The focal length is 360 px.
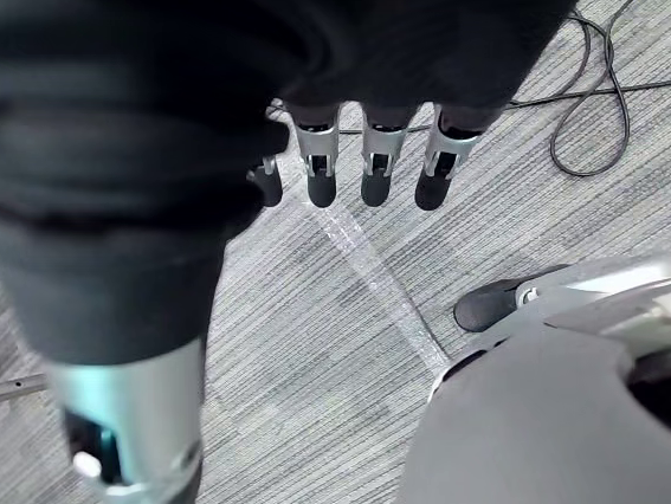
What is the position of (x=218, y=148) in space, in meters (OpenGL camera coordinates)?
(-0.017, 0.015, -0.051)

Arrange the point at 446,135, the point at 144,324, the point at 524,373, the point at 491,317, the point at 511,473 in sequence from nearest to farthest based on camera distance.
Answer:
1. the point at 144,324
2. the point at 511,473
3. the point at 524,373
4. the point at 446,135
5. the point at 491,317

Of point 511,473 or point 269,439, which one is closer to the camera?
point 511,473

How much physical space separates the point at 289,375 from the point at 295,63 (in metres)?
0.653

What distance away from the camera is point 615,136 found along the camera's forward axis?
52.4 centimetres

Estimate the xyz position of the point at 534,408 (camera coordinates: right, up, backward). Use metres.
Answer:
(0.050, -0.040, -0.090)

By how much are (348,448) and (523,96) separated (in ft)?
2.084

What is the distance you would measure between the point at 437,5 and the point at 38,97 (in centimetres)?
6.0

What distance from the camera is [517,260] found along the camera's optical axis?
551 millimetres

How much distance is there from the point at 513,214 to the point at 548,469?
1.773ft

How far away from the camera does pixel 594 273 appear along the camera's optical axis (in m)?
0.220

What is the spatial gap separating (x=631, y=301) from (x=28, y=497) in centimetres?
130.1

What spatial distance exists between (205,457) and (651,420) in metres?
0.807

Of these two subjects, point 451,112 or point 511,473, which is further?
point 451,112

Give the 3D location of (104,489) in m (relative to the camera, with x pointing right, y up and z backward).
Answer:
(-0.041, -0.042, -0.059)

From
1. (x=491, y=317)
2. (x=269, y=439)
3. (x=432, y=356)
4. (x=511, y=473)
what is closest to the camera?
(x=511, y=473)

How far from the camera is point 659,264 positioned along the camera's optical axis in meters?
0.204

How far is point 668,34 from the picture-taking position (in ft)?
1.665

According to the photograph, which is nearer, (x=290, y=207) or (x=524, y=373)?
(x=524, y=373)

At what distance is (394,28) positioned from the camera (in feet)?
0.214

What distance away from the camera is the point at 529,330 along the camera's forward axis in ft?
0.440

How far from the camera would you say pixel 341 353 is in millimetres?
623

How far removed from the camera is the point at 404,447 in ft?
1.922
